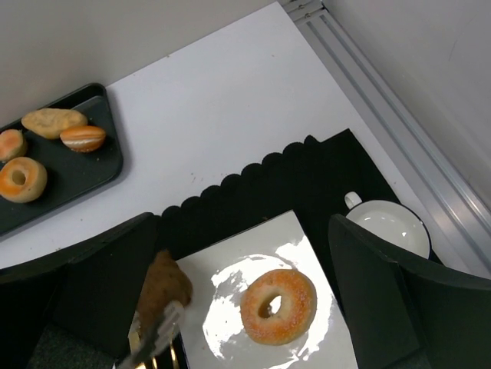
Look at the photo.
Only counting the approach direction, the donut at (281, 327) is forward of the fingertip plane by 17 millimetres.
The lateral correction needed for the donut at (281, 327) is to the right.
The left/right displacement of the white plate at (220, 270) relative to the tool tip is 40 millimetres to the left.
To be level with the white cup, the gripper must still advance 130 millimetres.
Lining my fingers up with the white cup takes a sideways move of 177 millimetres to the right.
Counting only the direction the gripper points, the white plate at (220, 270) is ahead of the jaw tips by 97 millimetres.
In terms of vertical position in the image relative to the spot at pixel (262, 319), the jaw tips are further up.
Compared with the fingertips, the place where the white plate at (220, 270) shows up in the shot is lower.
